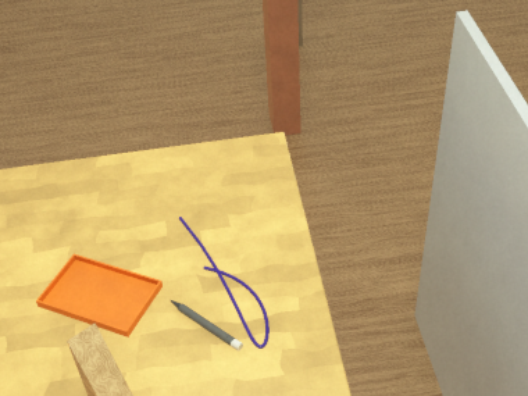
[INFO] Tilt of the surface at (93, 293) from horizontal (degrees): 0°
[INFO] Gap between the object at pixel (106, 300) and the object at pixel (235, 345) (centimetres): 2.8 centimeters
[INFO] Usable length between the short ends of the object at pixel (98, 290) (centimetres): 16.3 centimeters
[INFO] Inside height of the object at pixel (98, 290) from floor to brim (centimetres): 1.1 centimeters
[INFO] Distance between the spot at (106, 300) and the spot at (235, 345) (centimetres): 23.4 centimeters
